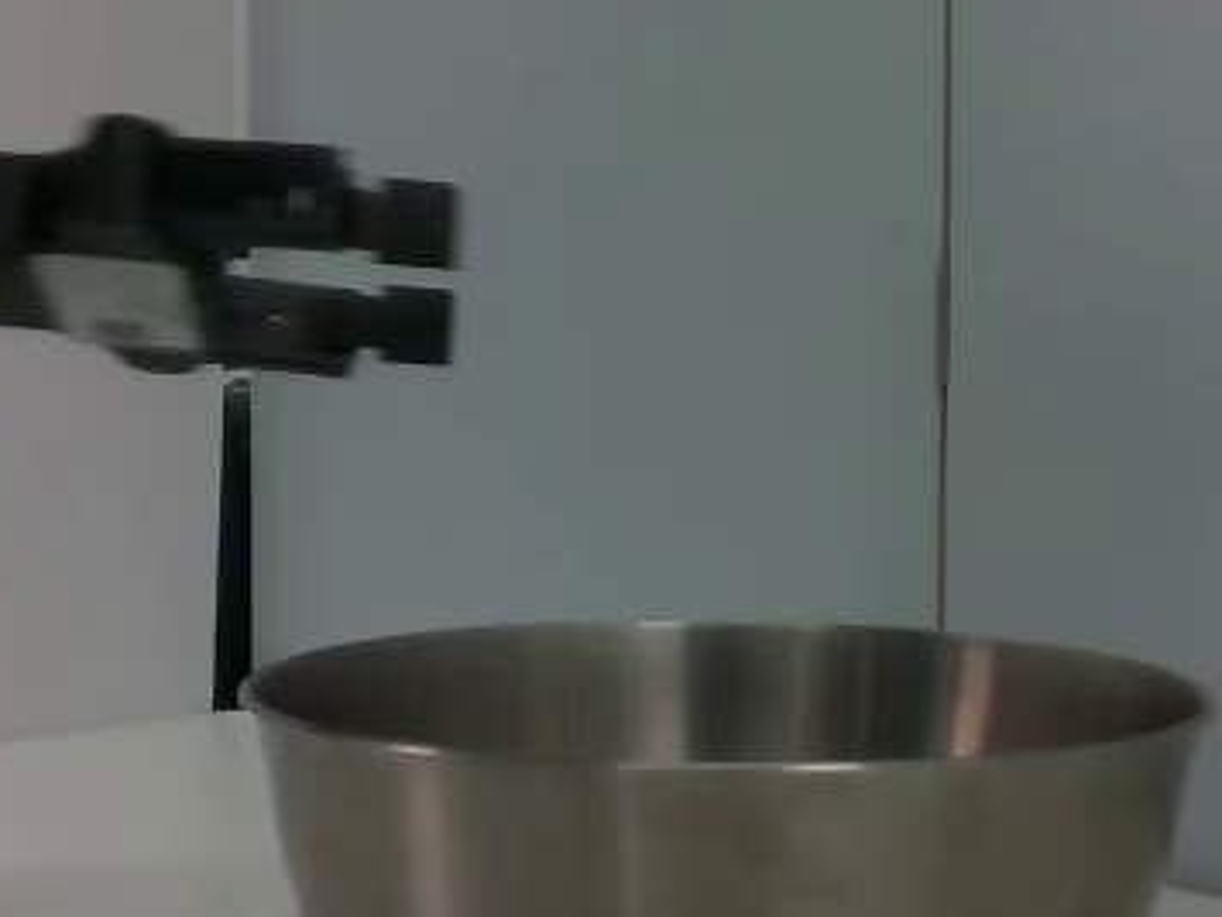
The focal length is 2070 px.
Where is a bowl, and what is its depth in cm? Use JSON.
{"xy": [719, 880], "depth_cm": 40.1}
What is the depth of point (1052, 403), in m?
0.72
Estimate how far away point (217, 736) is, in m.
0.93
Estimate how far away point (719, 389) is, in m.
0.81
